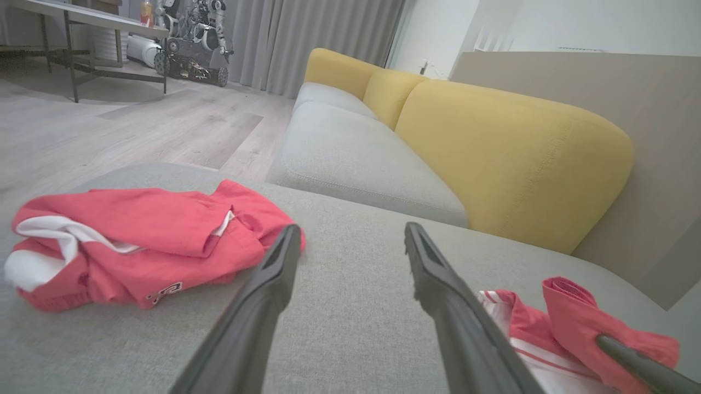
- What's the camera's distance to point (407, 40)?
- Depth: 272.9 cm.
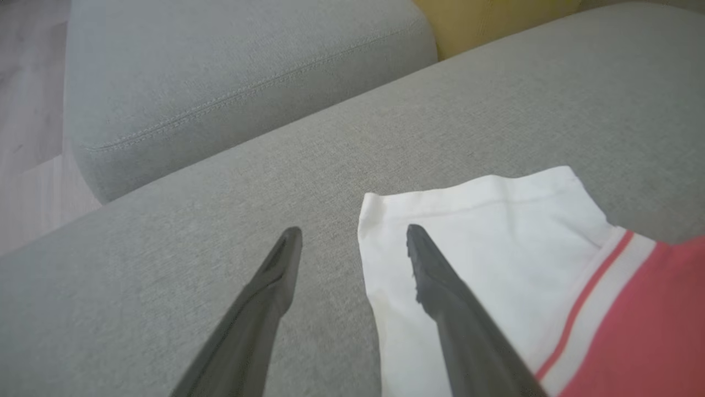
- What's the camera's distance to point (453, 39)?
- Depth: 46.3 cm.
